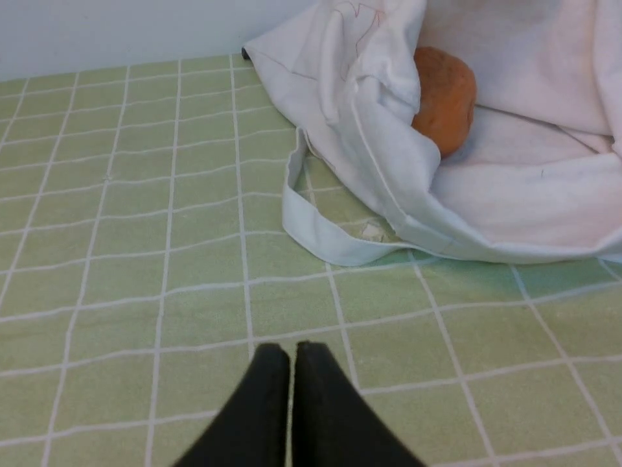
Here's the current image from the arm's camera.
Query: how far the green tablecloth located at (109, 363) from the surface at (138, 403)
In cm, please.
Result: About 2.9 centimeters.
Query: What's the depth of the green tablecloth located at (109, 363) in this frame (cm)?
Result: It's about 27.5 centimeters away.
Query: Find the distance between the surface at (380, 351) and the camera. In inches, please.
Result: Estimated at 10.9 inches.
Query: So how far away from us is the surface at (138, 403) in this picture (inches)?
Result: 10.2 inches, roughly.
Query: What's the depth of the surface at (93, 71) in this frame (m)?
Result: About 0.503 meters from the camera.
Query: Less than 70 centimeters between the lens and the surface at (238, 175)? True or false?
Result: True.
